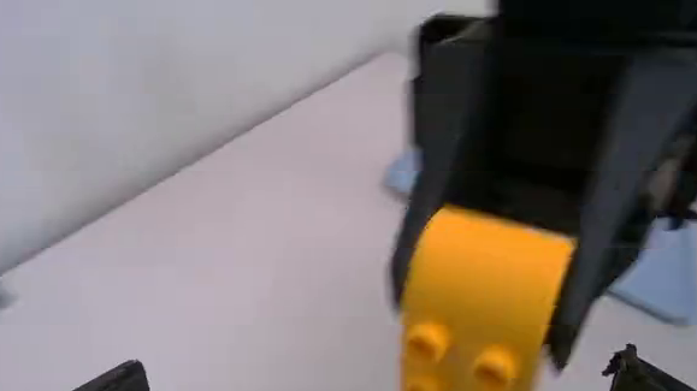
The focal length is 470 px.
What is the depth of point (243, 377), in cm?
35.1
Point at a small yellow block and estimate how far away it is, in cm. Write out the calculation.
Location: (479, 288)
Opposite edges: (401, 308), (542, 346)
Size in pixels = √((542 - 401)² + (346 - 308)²) = 146 px
Actual size ≈ 3.0 cm
Distance = focal length × actual size / size in pixels = 470 × 3.0 / 146 = 9.7 cm
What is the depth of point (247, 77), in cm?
57.8
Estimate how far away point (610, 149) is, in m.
0.106
